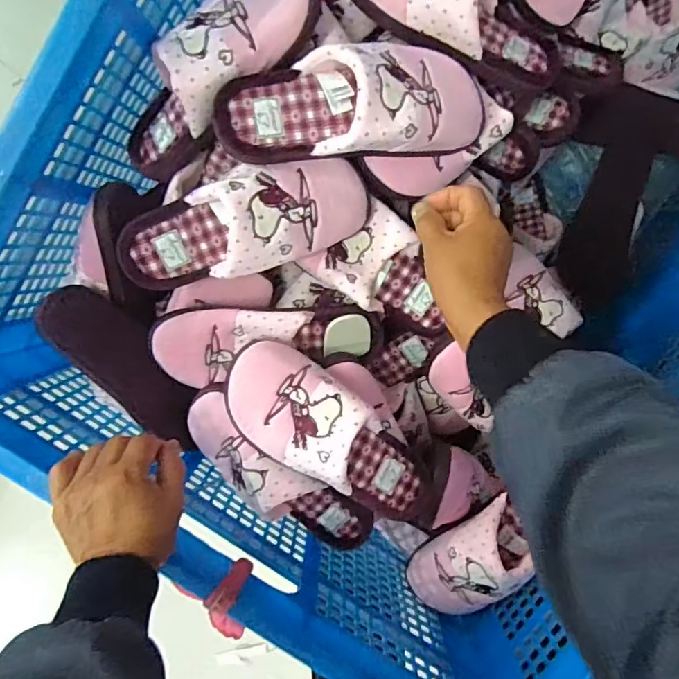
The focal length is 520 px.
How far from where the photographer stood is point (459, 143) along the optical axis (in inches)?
18.81

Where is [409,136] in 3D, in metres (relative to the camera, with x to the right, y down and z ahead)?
(0.060, -0.176, 0.450)

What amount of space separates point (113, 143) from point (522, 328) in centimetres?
50.6

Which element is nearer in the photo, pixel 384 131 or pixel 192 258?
pixel 384 131

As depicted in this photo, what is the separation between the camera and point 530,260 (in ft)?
2.180

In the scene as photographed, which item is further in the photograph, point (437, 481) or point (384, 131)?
point (437, 481)

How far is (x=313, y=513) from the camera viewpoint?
0.591m

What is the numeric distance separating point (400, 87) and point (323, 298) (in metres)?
0.235

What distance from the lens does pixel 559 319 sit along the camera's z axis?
2.092 ft

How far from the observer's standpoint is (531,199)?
0.867m

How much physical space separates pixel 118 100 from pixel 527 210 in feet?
2.134

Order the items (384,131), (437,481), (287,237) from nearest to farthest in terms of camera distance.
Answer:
(384,131) → (287,237) → (437,481)

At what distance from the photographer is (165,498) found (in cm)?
43.9

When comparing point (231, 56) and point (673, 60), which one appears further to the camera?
point (673, 60)

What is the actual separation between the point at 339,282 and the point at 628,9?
0.577m

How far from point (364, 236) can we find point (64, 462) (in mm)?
352

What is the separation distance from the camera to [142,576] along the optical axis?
406 mm

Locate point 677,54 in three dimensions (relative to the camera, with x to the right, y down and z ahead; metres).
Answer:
(0.500, -0.421, 0.767)

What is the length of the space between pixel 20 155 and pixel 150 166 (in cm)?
15.0

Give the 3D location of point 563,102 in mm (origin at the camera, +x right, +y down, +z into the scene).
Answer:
(262, -278, 608)

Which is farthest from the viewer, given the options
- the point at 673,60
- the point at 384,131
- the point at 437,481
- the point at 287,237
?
the point at 673,60

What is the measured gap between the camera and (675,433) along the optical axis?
270 millimetres

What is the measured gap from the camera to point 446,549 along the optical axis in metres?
0.595
